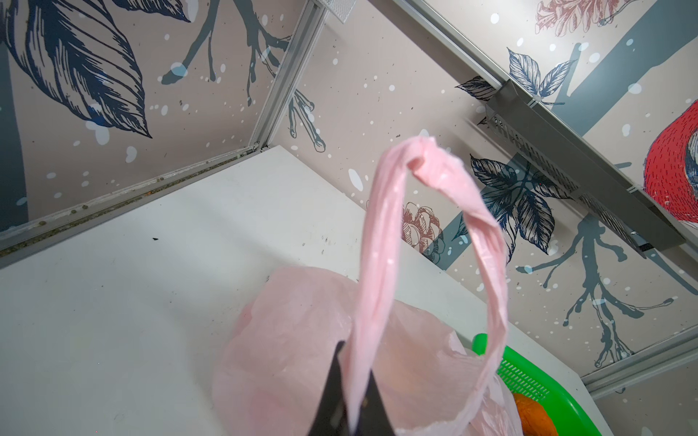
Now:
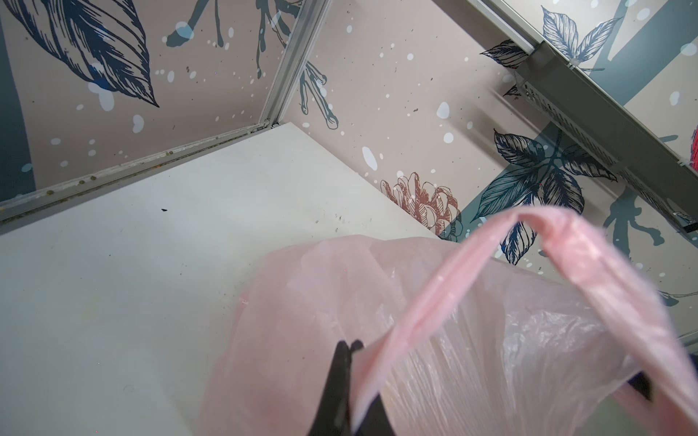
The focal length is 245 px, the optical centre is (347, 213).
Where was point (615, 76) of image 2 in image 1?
[574, 110]
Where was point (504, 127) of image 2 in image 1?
[479, 152]
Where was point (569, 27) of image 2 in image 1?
[532, 66]
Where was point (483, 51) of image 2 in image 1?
[458, 85]
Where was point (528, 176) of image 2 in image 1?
[502, 197]
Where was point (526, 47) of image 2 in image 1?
[494, 83]
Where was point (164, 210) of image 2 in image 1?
[155, 239]
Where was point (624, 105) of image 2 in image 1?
[582, 135]
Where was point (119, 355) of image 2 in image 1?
[110, 385]
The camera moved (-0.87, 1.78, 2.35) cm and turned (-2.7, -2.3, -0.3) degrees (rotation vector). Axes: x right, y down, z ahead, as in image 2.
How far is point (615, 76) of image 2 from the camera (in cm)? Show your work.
Same point in image 1: (574, 110)
Lens distortion: small, but non-square pixels can throw off triangulation
Estimated depth: about 47.8 cm
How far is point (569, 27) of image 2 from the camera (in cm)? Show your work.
Same point in image 1: (532, 66)
Lens distortion: small, but non-square pixels can throw off triangulation
Estimated depth: about 46.5 cm
